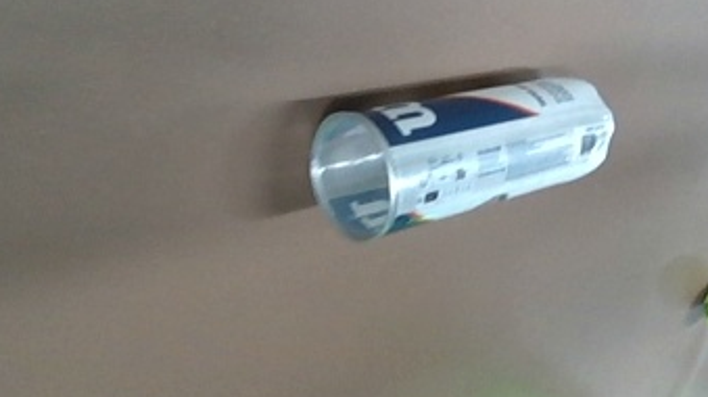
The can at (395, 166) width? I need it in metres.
0.068 m.
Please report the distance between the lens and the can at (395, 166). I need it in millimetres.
436 mm.
